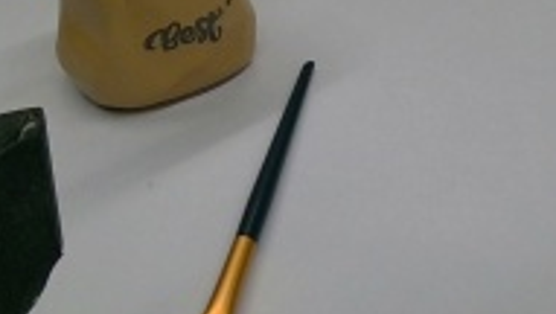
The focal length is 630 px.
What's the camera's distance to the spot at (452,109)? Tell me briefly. The z-distance from the camera to the spot at (452,109) is 25.6 cm.
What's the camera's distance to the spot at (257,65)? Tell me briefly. The z-distance from the camera to the spot at (257,65) is 28.8 cm.
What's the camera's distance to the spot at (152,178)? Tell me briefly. The z-distance from the camera to the spot at (152,178) is 23.2 cm.
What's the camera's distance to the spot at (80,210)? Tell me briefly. The z-distance from the camera to the spot at (80,210) is 22.1 cm.
